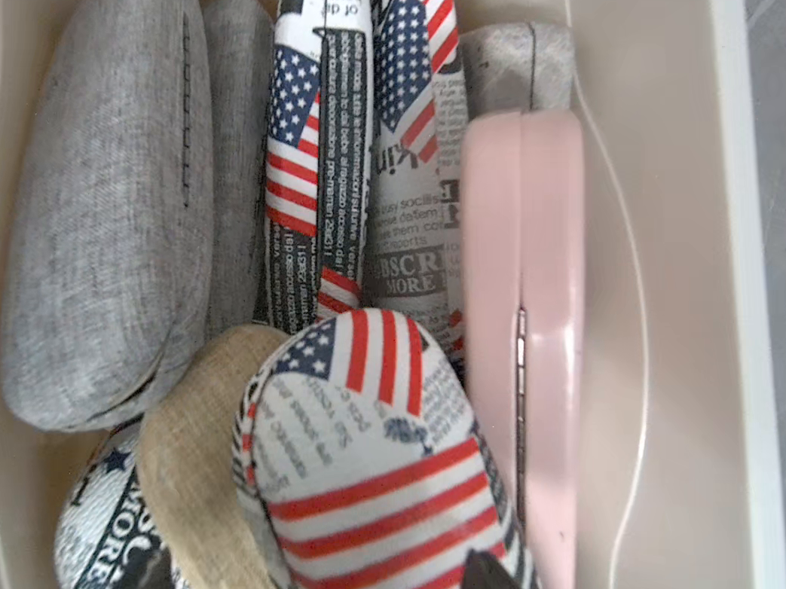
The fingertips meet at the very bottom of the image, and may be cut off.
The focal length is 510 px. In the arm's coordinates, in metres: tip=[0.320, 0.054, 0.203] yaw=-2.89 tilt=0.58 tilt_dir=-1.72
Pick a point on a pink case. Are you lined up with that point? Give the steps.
Pink case: at (543, 317)
Where the gripper would land: (319, 556)
Gap right in the picture ≈ 0.061 m
Gap up in the picture ≈ 0.045 m
Picture right, in the arm's axes = (cos(yaw), sin(yaw)) = (cos(-2.89), sin(-2.89)) = (-0.969, -0.249)
Picture up, in the arm's axes = (-sin(yaw), cos(yaw)) = (0.249, -0.969)
Move = gap right * picture right + gap up * picture up = 0.061 * (-0.969, -0.249) + 0.045 * (0.249, -0.969) = (-0.048, -0.059) m
Target = tip + move = (0.320, 0.054) + (-0.048, -0.059) = (0.272, -0.005) m
Distance to move = sqrt((-0.048)^2 + (-0.059)^2) = 0.076 m
Lined up (within 0.02 m)? 0.076 >= 0.02, so no
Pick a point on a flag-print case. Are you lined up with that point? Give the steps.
Flag-print case: at (371, 520)
Where the gripper would land: (319, 556)
Gap right in the picture ≈ 0.012 m
Gap up in the picture ≈ 0.005 m
Picture right, in the arm's axes = (cos(yaw), sin(yaw)) = (cos(-2.89), sin(-2.89)) = (-0.969, -0.249)
Picture up, in the arm's axes = (-sin(yaw), cos(yaw)) = (0.249, -0.969)
Move = gap right * picture right + gap up * picture up = 0.012 * (-0.969, -0.249) + 0.005 * (0.249, -0.969) = (-0.010, -0.008) m
Target = tip + move = (0.320, 0.054) + (-0.010, -0.008) = (0.310, 0.046) m
Distance to move = sqrt((-0.010)^2 + (-0.008)^2) = 0.013 m
Lined up (within 0.02 m)? 0.013 < 0.02, so yes
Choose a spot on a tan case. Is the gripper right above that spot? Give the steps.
Tan case: at (206, 457)
Where the gripper would land: (319, 556)
Gap right in the picture ≈ -0.022 m
Gap up in the picture ≈ 0.013 m
Picture right, in the arm's axes = (cos(yaw), sin(yaw)) = (cos(-2.89), sin(-2.89)) = (-0.969, -0.249)
Picture up, in the arm's axes = (-sin(yaw), cos(yaw)) = (0.249, -0.969)
Move = gap right * picture right + gap up * picture up = -0.022 * (-0.969, -0.249) + 0.013 * (0.249, -0.969) = (0.025, -0.007) m
Target = tip + move = (0.320, 0.054) + (0.025, -0.007) = (0.345, 0.047) m
Distance to move = sqrt(0.025^2 + (-0.007)^2) = 0.026 m
Lined up (within 0.02 m)? 0.026 >= 0.02, so no
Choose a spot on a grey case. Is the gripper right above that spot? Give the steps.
Grey case: at (114, 185)
Where the gripper would land: (319, 556)
Gap right in the picture ≈ -0.044 m
Gap up in the picture ≈ 0.073 m
Picture right, in the arm's axes = (cos(yaw), sin(yaw)) = (cos(-2.89), sin(-2.89)) = (-0.969, -0.249)
Picture up, in the arm's axes = (-sin(yaw), cos(yaw)) = (0.249, -0.969)
Move = gap right * picture right + gap up * picture up = -0.044 * (-0.969, -0.249) + 0.073 * (0.249, -0.969) = (0.061, -0.060) m
Target = tip + move = (0.320, 0.054) + (0.061, -0.060) = (0.381, -0.006) m
Distance to move = sqrt(0.061^2 + (-0.060)^2) = 0.086 m
Lined up (within 0.02 m)? 0.086 >= 0.02, so no
